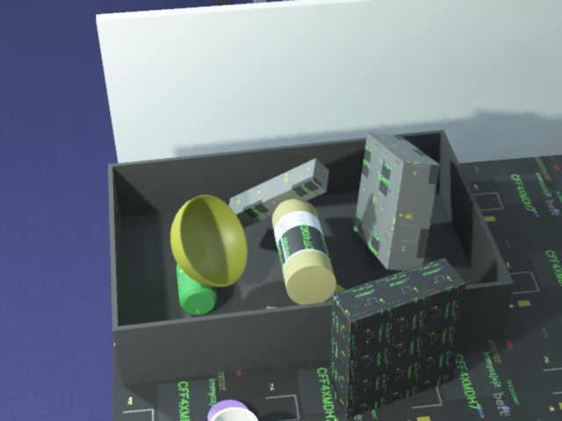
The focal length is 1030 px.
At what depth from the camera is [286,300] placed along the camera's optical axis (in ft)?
5.567

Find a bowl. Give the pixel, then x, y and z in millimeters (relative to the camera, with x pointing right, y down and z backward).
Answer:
[209,242], at (-118, 53, -1695)

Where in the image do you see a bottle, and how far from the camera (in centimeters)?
(303, 253), 157.2 centimeters

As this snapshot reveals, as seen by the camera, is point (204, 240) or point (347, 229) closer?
point (204, 240)

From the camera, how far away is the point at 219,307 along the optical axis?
1687mm

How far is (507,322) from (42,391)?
4.831 feet

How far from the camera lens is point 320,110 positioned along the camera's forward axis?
2138 mm

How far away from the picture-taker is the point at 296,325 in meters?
1.541

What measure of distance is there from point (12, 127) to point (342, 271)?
2.179 m

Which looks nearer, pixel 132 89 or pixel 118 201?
pixel 118 201

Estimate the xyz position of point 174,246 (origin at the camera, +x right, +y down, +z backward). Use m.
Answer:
(-0.164, 0.055, -1.590)

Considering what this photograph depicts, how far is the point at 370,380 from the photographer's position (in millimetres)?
1476

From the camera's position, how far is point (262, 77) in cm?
207.0

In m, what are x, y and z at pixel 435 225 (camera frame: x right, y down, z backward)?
(0.275, 0.027, -1.831)

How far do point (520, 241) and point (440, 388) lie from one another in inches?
14.67

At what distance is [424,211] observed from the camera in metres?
1.592

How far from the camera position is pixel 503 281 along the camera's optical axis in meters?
1.555

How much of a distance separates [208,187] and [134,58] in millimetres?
338

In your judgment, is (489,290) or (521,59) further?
(521,59)
